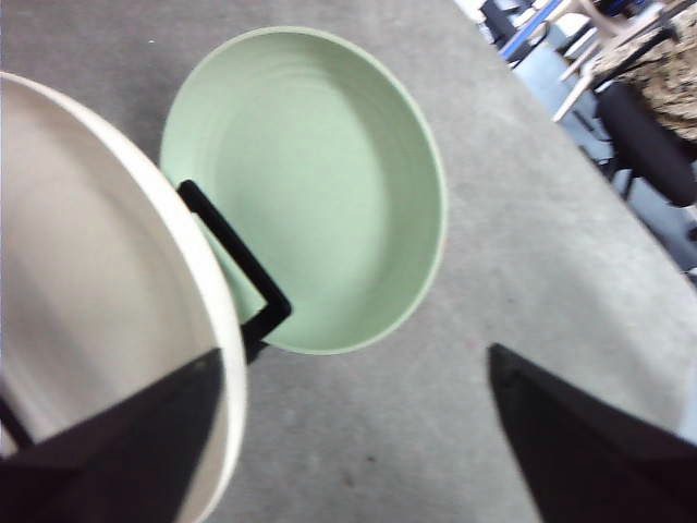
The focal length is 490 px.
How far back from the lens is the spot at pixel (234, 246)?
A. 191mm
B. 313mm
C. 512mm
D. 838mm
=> B. 313mm
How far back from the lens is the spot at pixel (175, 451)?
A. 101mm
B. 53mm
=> A. 101mm
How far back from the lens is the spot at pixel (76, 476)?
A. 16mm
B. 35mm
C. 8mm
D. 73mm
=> D. 73mm
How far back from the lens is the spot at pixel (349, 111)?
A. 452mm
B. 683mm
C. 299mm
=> C. 299mm
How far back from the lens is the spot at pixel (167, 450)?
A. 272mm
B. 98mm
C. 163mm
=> B. 98mm
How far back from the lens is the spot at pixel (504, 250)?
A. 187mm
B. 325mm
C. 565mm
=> C. 565mm
